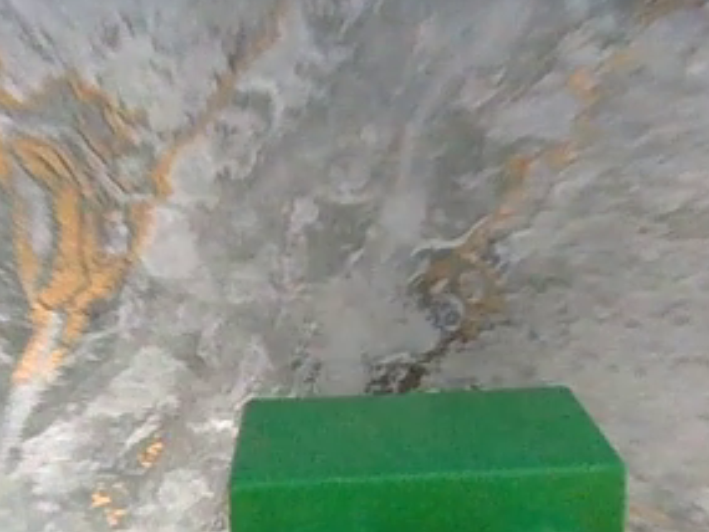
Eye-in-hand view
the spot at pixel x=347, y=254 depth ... 12.5 cm
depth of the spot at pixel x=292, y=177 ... 12.4 cm
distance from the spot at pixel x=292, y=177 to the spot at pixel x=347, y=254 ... 1.2 cm
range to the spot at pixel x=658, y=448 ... 13.1 cm
